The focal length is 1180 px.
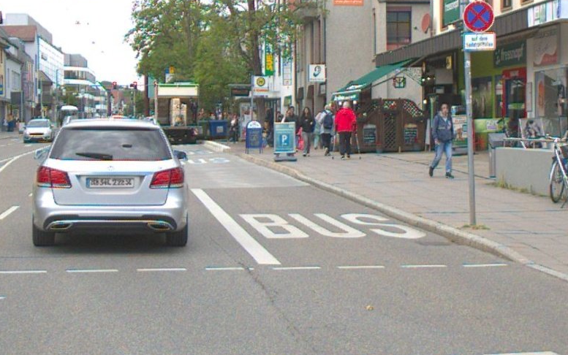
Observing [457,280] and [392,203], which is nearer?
[457,280]

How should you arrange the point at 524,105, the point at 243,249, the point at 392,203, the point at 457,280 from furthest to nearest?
the point at 524,105 > the point at 392,203 > the point at 243,249 > the point at 457,280

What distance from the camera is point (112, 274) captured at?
37.6 ft

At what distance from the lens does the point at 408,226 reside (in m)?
16.9

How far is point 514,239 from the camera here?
14.3 metres

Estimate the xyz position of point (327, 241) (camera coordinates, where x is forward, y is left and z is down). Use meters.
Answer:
(14.73, -0.54, 0.75)

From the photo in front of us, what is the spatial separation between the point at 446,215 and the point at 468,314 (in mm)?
8243

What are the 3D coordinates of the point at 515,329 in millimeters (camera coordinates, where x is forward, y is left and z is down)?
(8768, -1688, 1061)

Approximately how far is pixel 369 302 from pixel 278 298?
0.77 m

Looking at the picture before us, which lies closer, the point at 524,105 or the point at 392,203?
the point at 392,203

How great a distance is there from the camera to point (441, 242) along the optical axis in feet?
48.5

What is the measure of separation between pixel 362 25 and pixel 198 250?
152 ft

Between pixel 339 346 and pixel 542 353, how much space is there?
1.33 meters

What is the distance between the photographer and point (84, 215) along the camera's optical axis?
1268 centimetres

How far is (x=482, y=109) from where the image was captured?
41.6 m

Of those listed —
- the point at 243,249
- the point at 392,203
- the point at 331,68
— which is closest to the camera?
the point at 243,249

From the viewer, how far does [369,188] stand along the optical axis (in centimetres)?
2342

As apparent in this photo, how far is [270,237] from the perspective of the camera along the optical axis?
15260mm

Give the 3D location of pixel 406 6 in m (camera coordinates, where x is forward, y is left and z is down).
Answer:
(57.71, -6.02, -7.97)

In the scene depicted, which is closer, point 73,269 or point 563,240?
point 73,269

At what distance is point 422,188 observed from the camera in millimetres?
23062

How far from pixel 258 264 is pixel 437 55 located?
115 feet

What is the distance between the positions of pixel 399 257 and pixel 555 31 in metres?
21.1
